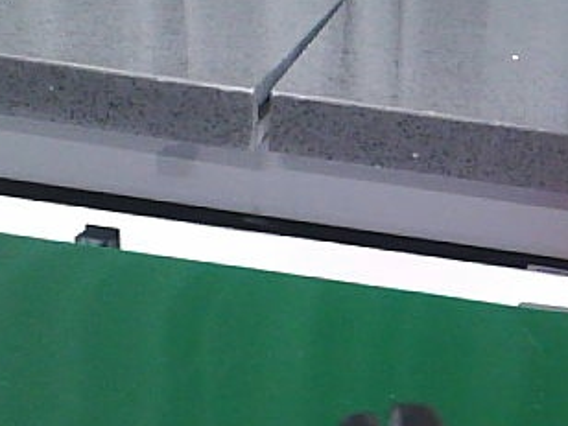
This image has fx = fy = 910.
Q1. How far is it from point [170, 319] over to point [410, 207]?
a: 0.249 m b: 0.151 m
A1. a

Q2. Check the photo: how much farther is point [168, 76] than point [170, 319]?
a: 0.103 m b: 0.200 m c: 0.757 m d: 0.389 m
A2. b

Q3. Depth reading at point [482, 273]?
a: 0.333 m b: 0.552 m c: 0.915 m
A3. b

Q4. Quick one: depth of point [410, 207]?
a: 0.568 m b: 0.402 m
A4. a

